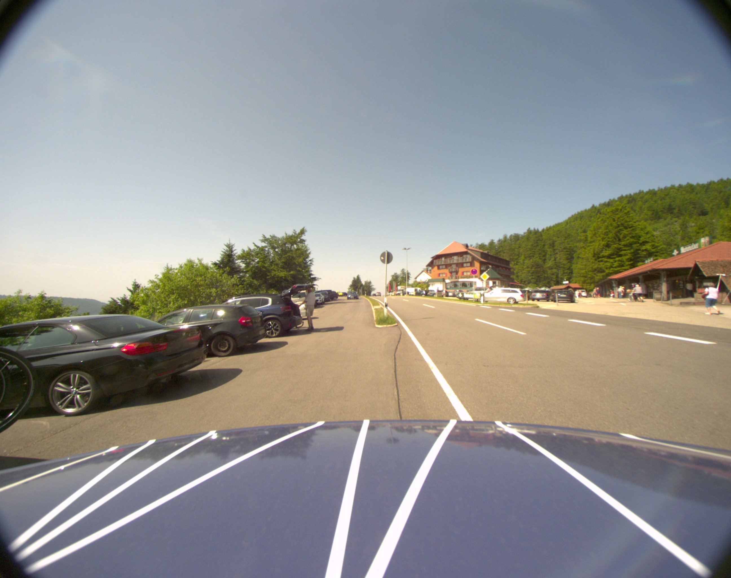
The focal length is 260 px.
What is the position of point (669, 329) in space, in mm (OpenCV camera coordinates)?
(10714, 1316, 9100)

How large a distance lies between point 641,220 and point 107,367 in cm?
8610

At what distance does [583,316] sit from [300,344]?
44.4ft

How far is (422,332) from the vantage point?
9.57 metres

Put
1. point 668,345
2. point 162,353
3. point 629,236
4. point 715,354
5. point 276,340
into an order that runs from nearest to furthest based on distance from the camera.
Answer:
point 162,353 < point 715,354 < point 668,345 < point 276,340 < point 629,236

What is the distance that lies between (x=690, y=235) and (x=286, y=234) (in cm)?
9150

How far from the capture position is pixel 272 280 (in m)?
33.7

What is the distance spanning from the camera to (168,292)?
22953 mm

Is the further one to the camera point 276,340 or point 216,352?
point 276,340

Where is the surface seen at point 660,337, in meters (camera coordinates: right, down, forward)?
(8.45, 1.32, 7.39)

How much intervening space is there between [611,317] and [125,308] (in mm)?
39346

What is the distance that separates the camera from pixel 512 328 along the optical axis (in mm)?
9799

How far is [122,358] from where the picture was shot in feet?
12.0

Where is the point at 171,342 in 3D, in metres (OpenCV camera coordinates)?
(-3.24, 0.83, 4.26)

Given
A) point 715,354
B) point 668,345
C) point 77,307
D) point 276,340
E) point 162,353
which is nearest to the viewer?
point 162,353

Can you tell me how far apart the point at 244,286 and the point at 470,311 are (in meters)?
22.7

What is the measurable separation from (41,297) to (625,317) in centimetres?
4462

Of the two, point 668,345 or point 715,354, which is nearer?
point 715,354

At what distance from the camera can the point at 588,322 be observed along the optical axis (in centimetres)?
1072

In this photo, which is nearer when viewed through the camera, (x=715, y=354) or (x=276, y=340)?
(x=715, y=354)

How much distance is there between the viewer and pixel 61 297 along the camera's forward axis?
25.3 meters

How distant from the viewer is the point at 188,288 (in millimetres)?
23199

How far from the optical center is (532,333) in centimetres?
843
